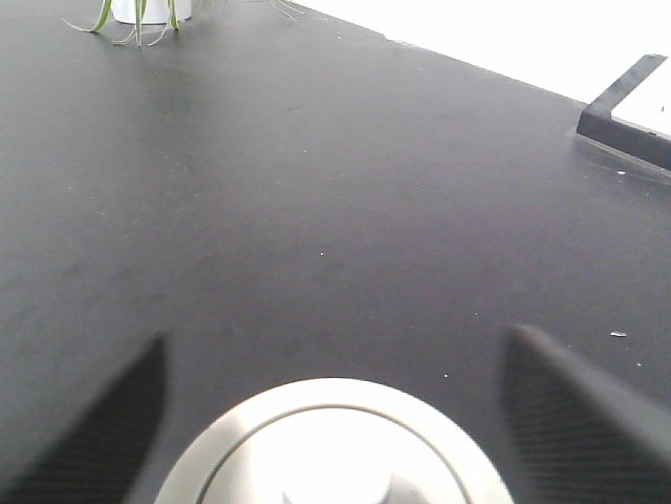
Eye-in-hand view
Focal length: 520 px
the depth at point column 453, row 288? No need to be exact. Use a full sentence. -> Relative to the camera, point column 453, row 288 sits at a depth of 325 mm.
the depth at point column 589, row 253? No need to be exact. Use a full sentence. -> Relative to the camera, point column 589, row 253 sits at a depth of 360 mm.
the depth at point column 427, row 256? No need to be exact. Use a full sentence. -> Relative to the camera, point column 427, row 256 sits at a depth of 353 mm.
